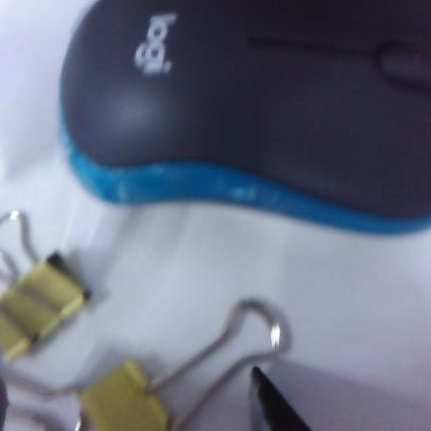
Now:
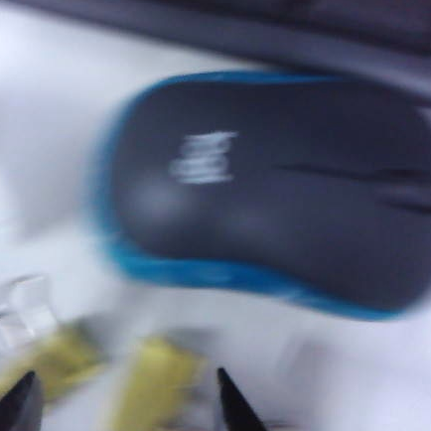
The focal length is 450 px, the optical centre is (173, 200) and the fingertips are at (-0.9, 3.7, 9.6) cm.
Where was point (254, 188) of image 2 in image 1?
[212, 73]
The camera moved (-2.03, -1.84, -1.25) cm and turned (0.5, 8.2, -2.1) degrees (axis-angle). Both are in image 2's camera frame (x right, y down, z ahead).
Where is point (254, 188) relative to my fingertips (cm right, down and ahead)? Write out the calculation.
Same point in image 1: (212, 73)
Lens distortion: small
With the camera's turn undone = (212, 73) rotated by (-0.5, -8.2, 2.1) degrees = (152, 78)
Parallax in y = 78 - 188 = -110 px
Pixels from centre = 78 - 200 = -122 px
Depth = (focal length * move down - pixels from centre * move ahead) / parallax = (450 * (-1.84) - (-122) * (-1.25)) / (-110) = (-828 - 152.5) / (-110) = -980.5 / (-110) = 8.9 cm
Right of the camera = (x - centre x) * depth / focal length = (254 - 173) * 8.9 / 450 = 1.6 cm
Down from the camera = (y - centre y) * depth / focal length = (188 - 200) * 8.9 / 450 = -0.2 cm
From the fingertips = (right, down, depth) - fingertips = (1.6, -0.2, 8.9) - (-0.9, 3.7, 9.6) = (2.5, -3.9, -0.7) cm
Between the fingers? no
